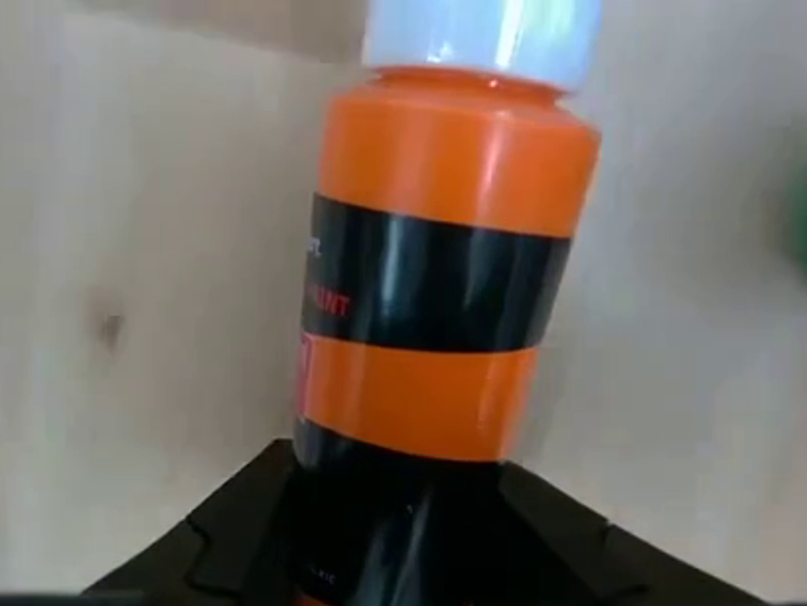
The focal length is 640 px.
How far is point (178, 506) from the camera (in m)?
0.121
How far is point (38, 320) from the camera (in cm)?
11.2
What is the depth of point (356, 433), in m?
0.078
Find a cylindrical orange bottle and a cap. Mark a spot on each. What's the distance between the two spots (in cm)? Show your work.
Cylindrical orange bottle: at (460, 156), depth ≈ 6.6 cm
Cap: at (517, 38), depth ≈ 6.5 cm
Offset in the image plane ≈ 1.3 cm
Depth offset = 6.6 - 6.5 = 0.1 cm
Total distance = √(offset in the image plane² + depth offset²) = √(1.3² + 0.1²) = 1.3 cm
